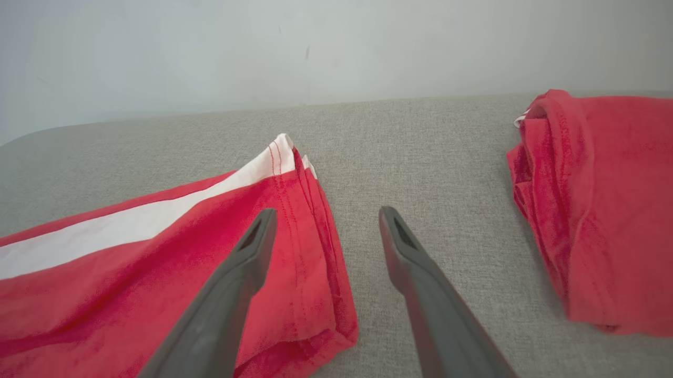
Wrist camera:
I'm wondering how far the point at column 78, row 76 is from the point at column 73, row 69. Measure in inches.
0.6 in
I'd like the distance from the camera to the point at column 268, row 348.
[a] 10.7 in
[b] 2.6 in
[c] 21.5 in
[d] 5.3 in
d
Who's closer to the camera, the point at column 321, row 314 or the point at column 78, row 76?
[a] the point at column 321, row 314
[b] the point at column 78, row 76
a
